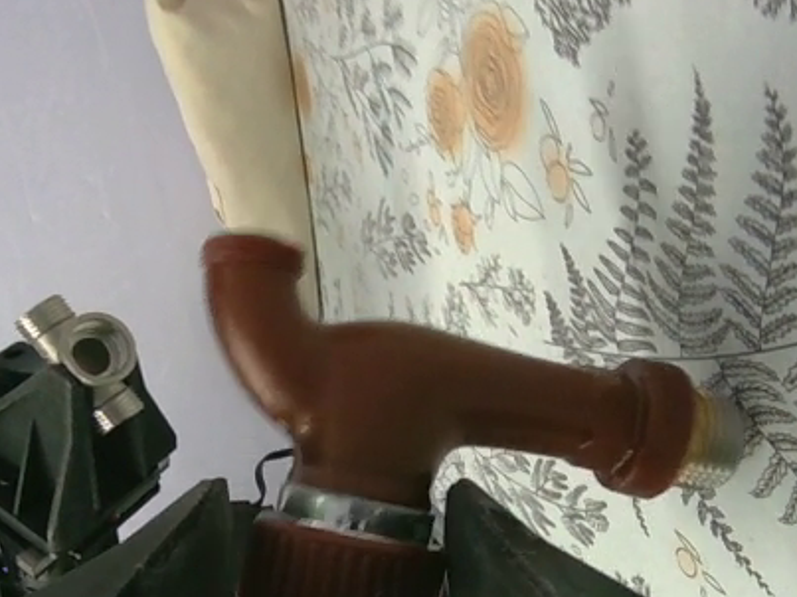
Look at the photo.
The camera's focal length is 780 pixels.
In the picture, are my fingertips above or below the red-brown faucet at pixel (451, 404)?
below

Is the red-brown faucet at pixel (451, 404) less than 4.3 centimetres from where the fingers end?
yes

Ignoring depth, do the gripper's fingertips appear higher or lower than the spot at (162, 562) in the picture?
higher

